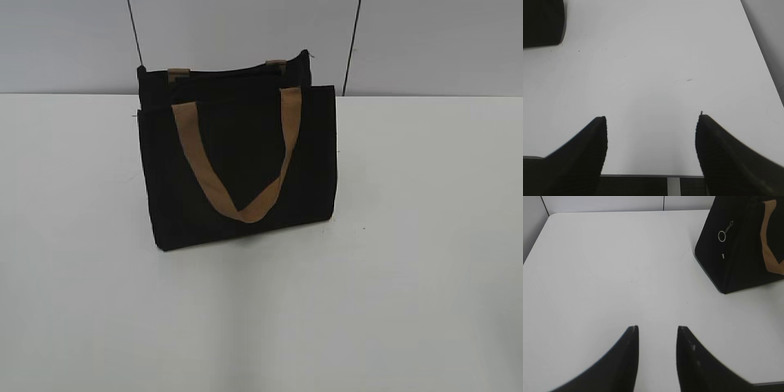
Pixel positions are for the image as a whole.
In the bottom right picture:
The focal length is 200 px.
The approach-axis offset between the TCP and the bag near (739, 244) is 0.273 m.
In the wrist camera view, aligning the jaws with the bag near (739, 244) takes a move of 0.153 m right and 0.013 m up.
